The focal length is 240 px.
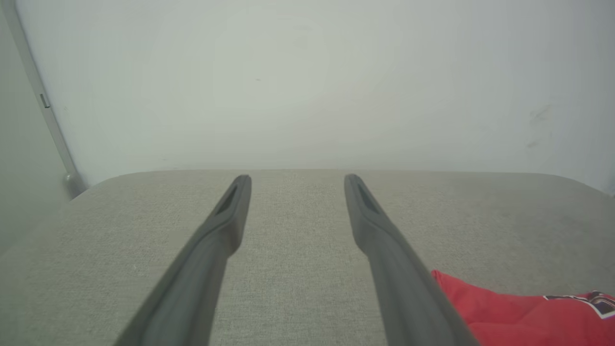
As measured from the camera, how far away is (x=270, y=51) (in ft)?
1.836

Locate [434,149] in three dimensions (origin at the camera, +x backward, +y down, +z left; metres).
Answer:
(-0.702, -0.070, -0.378)

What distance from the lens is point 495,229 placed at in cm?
33.4

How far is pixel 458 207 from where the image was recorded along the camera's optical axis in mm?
381

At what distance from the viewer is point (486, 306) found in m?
0.206

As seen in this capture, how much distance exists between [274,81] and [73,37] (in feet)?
1.585

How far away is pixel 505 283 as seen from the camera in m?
0.256

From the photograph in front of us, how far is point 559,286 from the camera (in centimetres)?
25.2

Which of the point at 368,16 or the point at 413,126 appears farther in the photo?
the point at 413,126

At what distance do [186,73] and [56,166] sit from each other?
459mm

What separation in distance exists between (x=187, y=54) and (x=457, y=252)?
2.173ft

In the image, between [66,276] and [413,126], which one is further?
[413,126]

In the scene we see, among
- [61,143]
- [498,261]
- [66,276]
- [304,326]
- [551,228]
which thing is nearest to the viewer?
[304,326]

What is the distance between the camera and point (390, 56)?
0.579 meters

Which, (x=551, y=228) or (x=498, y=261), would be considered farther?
(x=551, y=228)

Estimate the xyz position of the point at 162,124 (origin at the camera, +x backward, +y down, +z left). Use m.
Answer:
(-0.629, -0.133, 0.393)

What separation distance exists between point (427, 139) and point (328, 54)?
0.370 metres

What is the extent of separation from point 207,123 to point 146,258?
0.444 m

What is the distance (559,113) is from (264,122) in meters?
0.878

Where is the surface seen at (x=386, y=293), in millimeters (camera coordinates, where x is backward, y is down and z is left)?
(-64, 32, -21)

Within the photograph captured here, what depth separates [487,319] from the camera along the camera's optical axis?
19.8cm

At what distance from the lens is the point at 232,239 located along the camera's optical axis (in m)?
0.081

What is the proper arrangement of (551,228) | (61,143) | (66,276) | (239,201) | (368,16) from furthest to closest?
1. (61,143)
2. (368,16)
3. (551,228)
4. (66,276)
5. (239,201)
